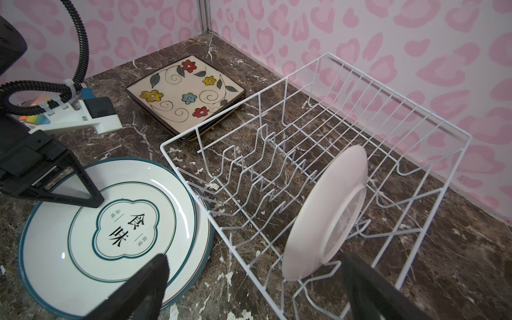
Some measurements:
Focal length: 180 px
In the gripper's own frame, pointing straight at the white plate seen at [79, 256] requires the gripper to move down.
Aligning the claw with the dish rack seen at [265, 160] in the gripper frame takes 3 centimetres to the right and 10 centimetres down.
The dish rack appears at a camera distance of 41 centimetres.
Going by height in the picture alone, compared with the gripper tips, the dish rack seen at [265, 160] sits higher.
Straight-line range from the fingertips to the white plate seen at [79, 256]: 31 centimetres.
